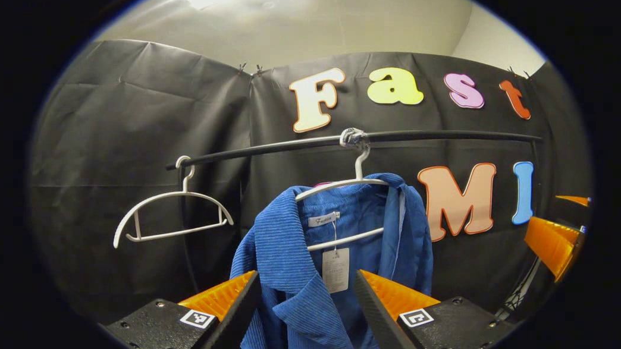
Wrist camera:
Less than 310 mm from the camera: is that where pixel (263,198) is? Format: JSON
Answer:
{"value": false}
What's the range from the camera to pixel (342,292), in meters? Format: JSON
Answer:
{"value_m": 0.231}
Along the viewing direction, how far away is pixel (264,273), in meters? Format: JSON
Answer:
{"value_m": 0.157}
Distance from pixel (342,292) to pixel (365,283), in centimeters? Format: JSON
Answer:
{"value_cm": 17.0}
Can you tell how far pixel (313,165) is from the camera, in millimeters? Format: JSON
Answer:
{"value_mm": 732}
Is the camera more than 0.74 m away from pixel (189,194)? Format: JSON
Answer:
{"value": false}
